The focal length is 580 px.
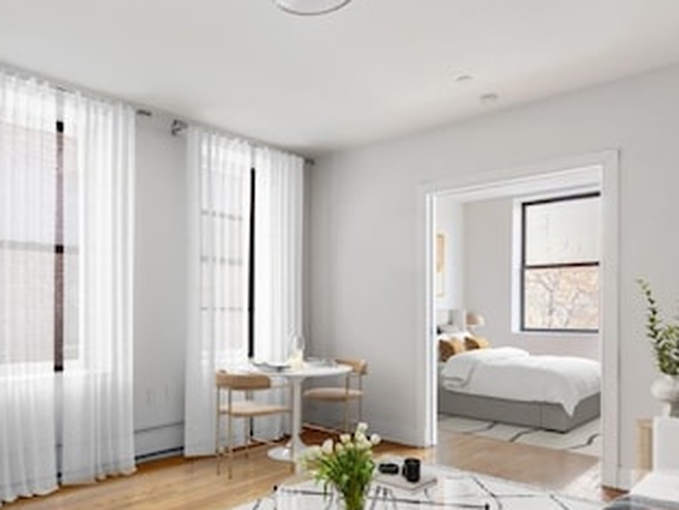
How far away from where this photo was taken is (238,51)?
138 inches

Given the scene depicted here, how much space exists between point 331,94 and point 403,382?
2494mm

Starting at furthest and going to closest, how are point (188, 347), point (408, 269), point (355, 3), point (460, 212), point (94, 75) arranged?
point (460, 212) → point (408, 269) → point (188, 347) → point (94, 75) → point (355, 3)

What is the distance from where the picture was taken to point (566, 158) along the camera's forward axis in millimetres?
4426

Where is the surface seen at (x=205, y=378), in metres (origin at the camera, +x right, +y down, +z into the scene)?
(-1.08, 0.99, 4.50)

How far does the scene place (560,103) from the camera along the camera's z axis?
4.51 metres

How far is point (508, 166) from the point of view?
468 cm

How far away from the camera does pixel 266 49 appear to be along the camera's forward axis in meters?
3.50

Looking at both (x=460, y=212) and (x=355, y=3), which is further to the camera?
(x=460, y=212)

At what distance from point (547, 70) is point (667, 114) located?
772 mm

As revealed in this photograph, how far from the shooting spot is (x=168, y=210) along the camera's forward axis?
4549 mm

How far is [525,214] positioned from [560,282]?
3.53ft

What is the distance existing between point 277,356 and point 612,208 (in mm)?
2843

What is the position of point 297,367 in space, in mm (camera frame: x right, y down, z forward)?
(-346, 871, 4435)

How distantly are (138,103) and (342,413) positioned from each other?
328 cm

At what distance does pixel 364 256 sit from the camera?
5.53 metres

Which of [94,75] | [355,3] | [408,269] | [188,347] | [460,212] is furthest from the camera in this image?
[460,212]

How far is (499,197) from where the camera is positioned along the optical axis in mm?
8847

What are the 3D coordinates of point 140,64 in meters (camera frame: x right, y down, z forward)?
(-1.24, -1.16, 3.58)

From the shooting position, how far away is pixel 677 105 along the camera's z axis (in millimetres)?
4058

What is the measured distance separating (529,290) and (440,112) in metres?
4.56

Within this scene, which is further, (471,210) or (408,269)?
(471,210)

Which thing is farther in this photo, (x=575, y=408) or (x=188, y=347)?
(x=575, y=408)
